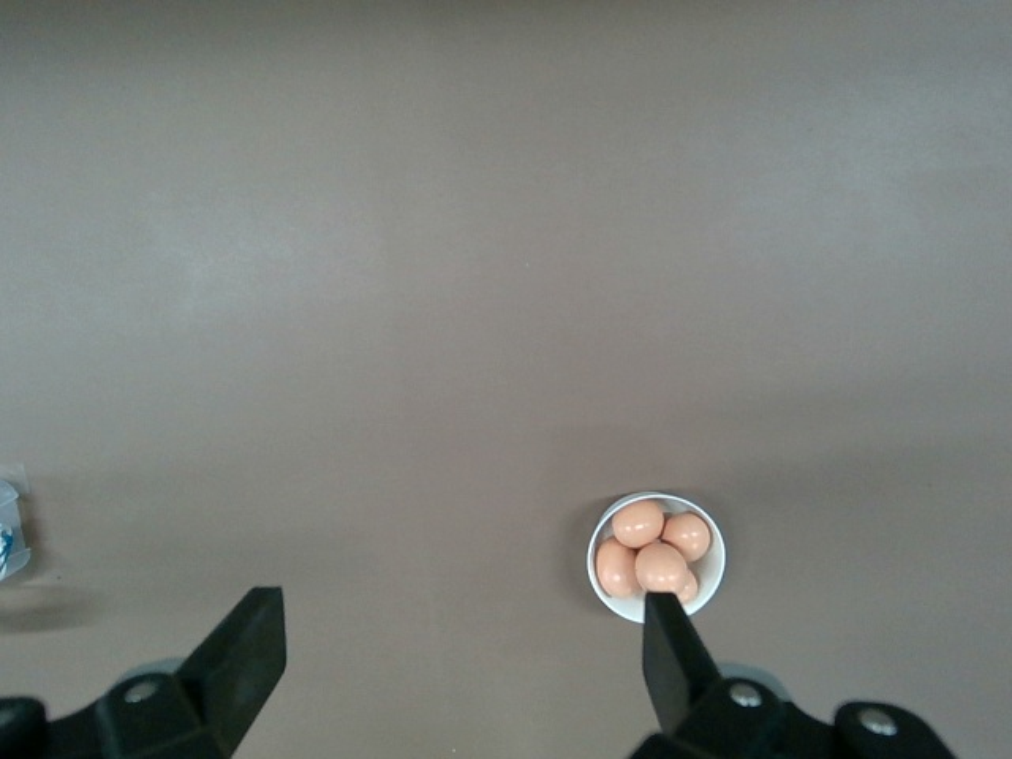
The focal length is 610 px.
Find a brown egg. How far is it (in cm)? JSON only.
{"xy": [638, 525], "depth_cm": 52.1}
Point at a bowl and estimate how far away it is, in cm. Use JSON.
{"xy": [707, 568], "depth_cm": 53.8}
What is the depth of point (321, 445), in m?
0.570
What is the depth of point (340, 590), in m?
0.591
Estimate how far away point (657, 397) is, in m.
0.554
